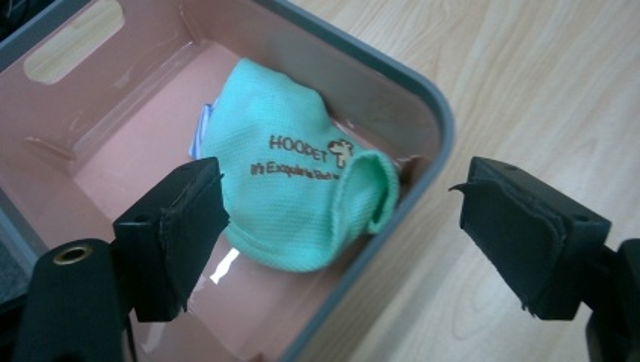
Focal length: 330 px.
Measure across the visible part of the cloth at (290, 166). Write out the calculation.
Actual size ~ 10.7 cm
Edges: (227, 236), (331, 122)
Size in pixels = sqrt((331 - 227)**2 + (236 - 122)**2) = 154 px
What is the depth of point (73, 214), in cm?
22.6
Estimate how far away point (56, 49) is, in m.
0.233
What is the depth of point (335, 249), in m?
0.188
